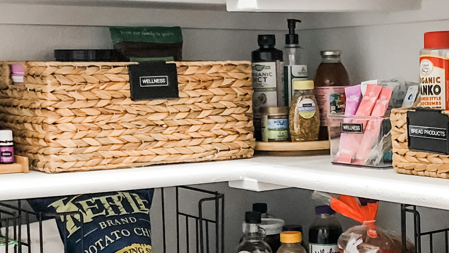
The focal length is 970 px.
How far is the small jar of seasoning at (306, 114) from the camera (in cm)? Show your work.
Endpoints: (303, 79), (305, 142)
Actual size ≈ 13.8 cm
Size in the image = √((305 − 303)² + (142 − 79)²) = 63 px
Depth = focal length × actual size ÷ size in the image = 970 × 13.8 ÷ 63 = 212.5 cm
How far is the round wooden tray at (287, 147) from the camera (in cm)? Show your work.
Endpoints: (254, 148), (330, 147)
Actual size ≈ 16.3 cm
Size in the image = √((330 − 254)² + (148 − 147)²) = 76 px
Depth = focal length × actual size ÷ size in the image = 970 × 16.3 ÷ 76 = 208.0 cm
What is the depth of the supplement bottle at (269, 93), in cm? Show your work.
Endpoints: (258, 35), (262, 139)
Actual size ≈ 23.0 cm
Size in the image = √((262 − 258)² + (139 − 35)²) = 104 px
Depth = focal length × actual size ÷ size in the image = 970 × 23.0 ÷ 104 = 214.5 cm
